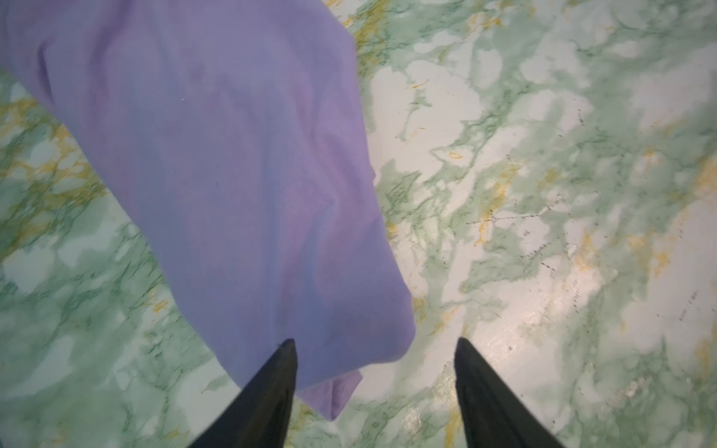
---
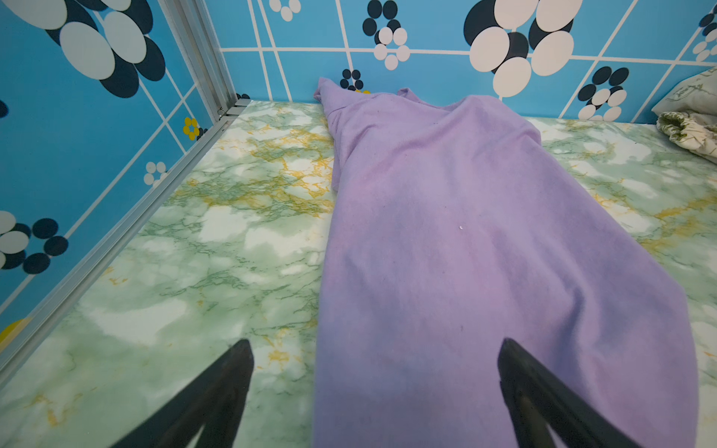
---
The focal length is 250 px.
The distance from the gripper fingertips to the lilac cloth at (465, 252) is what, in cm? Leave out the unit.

12.4

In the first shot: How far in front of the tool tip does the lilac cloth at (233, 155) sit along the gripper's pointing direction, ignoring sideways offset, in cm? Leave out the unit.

12.1

